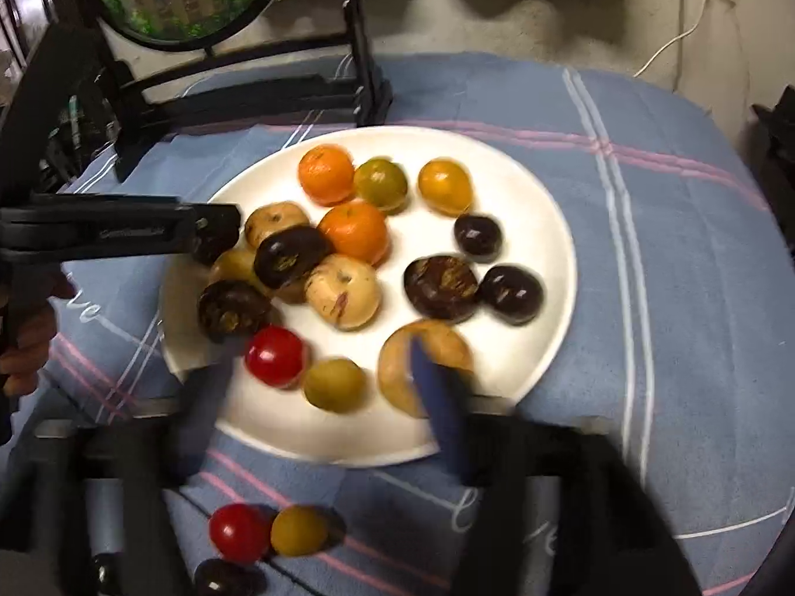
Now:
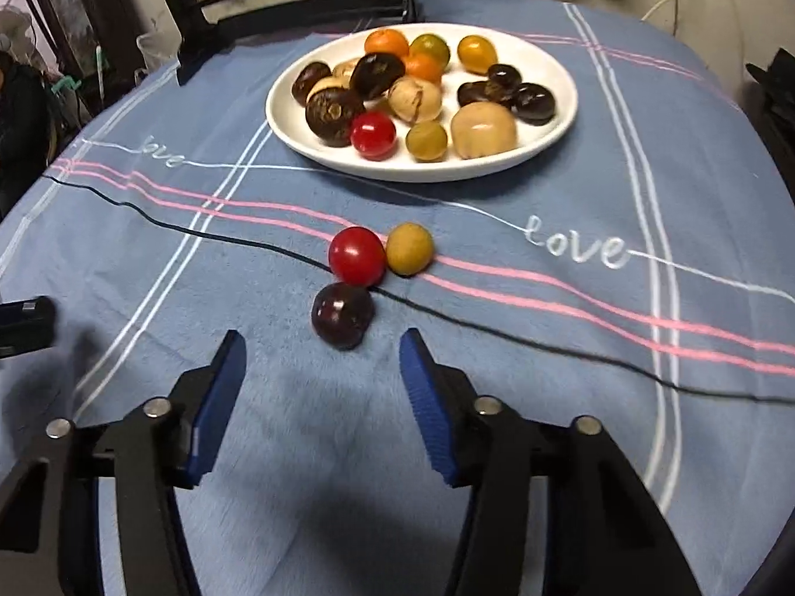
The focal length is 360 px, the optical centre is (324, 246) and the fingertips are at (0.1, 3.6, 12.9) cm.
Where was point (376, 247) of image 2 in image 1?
[259, 528]
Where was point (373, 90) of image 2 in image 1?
[284, 283]
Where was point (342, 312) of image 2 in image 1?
[222, 588]
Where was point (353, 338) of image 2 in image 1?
out of view
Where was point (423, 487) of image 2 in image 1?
out of view
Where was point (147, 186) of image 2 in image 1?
[63, 347]
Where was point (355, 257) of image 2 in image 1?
[234, 538]
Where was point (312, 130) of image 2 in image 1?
[207, 336]
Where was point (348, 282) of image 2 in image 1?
[229, 559]
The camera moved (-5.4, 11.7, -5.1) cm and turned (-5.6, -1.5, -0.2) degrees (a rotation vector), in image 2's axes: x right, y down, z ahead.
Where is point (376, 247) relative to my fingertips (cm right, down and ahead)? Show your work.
Match in image 1: (259, 528)
Lens distortion: too large to triangulate
Estimated depth ≈ 18.2 cm
Right of the camera = (x − centre x) × depth ÷ focal length = (376 − 324) × 18.2 ÷ 360 = 2.6 cm
Down from the camera = (y − centre y) × depth ÷ focal length = (247 − 246) × 18.2 ÷ 360 = 0.1 cm
From the fingertips = (right, down, depth) − fingertips = (2.6, 0.1, 18.2) − (0.1, 3.6, 12.9) = (2.5, -3.5, 5.3) cm
Between the fingers? no
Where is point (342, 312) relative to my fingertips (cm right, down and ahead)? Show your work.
Match in image 1: (222, 588)
Lens distortion: too large to triangulate
Estimated depth ≈ 16.4 cm
Right of the camera = (x − centre x) × depth ÷ focal length = (342 − 324) × 16.4 ÷ 360 = 0.8 cm
Down from the camera = (y − centre y) × depth ÷ focal length = (312 − 246) × 16.4 ÷ 360 = 3.0 cm
From the fingertips = (right, down, depth) − fingertips = (0.8, 3.0, 16.4) − (0.1, 3.6, 12.9) = (0.7, -0.6, 3.5) cm
Between the fingers? no
